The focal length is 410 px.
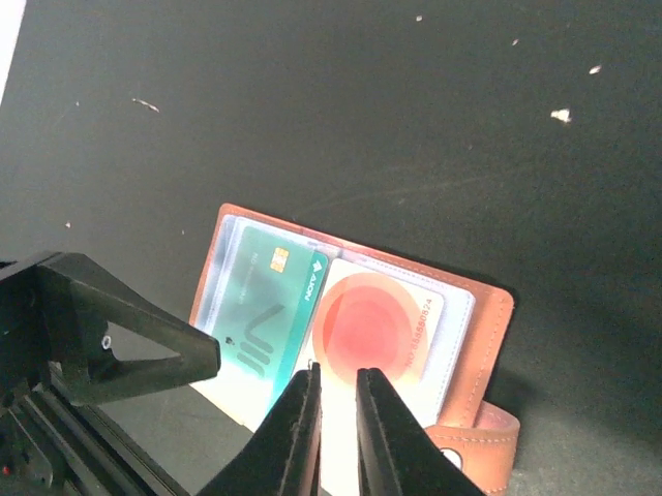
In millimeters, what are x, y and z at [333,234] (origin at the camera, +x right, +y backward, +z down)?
(3, -192, -7)

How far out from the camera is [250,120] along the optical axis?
0.766 ft

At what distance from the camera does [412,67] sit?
0.181 meters

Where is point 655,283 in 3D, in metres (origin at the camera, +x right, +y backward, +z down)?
(0.102, -0.124, 0.011)

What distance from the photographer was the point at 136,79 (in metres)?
0.312

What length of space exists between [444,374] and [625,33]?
0.437 ft

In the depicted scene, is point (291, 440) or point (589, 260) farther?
point (589, 260)

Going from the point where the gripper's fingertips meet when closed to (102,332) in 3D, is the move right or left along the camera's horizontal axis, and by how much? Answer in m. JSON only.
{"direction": "left", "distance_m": 0.100}

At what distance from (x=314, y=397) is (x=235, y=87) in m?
0.215

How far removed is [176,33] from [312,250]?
21.4cm

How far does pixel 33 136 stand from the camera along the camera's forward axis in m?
0.410

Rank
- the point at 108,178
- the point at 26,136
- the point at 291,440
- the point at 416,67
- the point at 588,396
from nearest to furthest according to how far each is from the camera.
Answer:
1. the point at 291,440
2. the point at 588,396
3. the point at 416,67
4. the point at 108,178
5. the point at 26,136

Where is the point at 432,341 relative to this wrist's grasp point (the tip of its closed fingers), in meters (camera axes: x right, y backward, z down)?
(0.036, -0.053, 0.001)

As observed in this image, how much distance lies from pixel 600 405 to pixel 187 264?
0.704 feet

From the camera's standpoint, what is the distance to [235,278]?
8.21 inches

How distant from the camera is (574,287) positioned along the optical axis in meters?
0.135

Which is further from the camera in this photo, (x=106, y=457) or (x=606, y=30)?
(x=106, y=457)

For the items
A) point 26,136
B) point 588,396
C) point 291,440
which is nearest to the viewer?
point 291,440

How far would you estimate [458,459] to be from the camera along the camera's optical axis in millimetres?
126

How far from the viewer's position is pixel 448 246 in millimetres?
161

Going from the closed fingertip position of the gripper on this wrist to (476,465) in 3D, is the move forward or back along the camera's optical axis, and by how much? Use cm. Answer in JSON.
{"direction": "forward", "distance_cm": 3.1}

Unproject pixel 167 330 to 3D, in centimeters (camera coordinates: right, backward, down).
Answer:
(-6.3, -15.9, 3.2)

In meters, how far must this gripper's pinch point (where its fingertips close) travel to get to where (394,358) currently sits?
0.066

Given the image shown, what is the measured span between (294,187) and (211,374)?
0.325 ft

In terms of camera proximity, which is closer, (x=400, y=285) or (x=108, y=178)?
(x=400, y=285)

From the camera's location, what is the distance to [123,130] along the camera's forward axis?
312 mm
